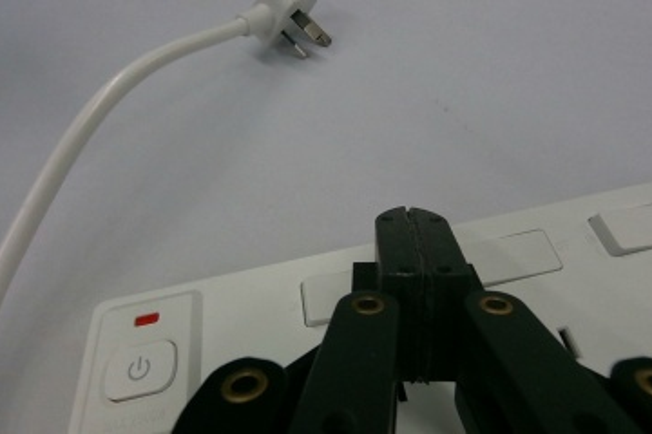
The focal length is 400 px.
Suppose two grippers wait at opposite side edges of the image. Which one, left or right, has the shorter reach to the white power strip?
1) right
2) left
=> 1
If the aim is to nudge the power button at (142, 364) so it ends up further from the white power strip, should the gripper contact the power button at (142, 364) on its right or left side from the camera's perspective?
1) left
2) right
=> 2
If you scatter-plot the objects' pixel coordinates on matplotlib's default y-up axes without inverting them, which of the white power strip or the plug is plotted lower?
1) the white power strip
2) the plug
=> 2
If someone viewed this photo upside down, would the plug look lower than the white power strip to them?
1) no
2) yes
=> 2
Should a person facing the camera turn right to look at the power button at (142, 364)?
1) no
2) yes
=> 2
